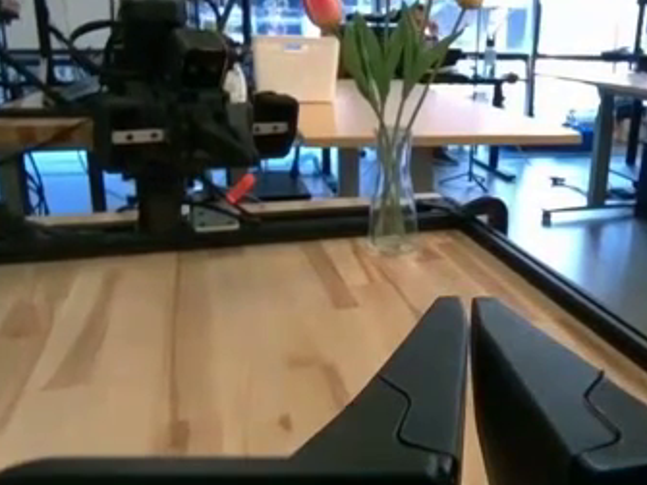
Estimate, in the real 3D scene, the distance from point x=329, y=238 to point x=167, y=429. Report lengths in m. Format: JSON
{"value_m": 0.399}

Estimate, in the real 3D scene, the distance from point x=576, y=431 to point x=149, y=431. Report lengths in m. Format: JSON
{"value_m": 0.403}

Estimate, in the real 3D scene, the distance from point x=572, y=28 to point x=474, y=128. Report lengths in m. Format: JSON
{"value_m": 3.521}

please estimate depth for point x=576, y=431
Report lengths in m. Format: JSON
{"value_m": 0.060}

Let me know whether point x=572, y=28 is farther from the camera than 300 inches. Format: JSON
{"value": false}

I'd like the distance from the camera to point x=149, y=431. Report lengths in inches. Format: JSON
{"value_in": 16.8}

